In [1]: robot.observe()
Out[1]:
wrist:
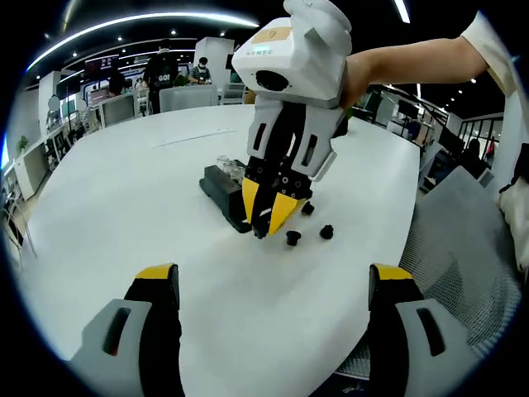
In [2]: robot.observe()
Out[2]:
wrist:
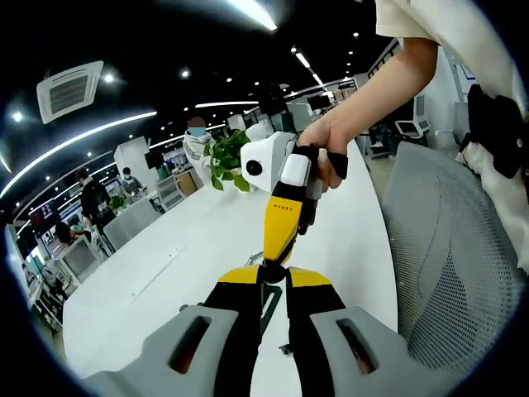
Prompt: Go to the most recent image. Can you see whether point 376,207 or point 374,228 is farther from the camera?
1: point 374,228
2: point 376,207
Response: 2

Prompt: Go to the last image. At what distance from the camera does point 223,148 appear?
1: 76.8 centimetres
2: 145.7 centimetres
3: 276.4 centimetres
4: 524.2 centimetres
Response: 1

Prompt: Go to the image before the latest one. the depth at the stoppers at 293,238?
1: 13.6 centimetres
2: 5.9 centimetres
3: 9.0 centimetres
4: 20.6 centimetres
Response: 4

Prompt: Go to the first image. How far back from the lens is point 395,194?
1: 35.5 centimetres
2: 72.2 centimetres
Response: 1

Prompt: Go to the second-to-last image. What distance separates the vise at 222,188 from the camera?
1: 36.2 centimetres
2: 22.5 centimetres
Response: 2

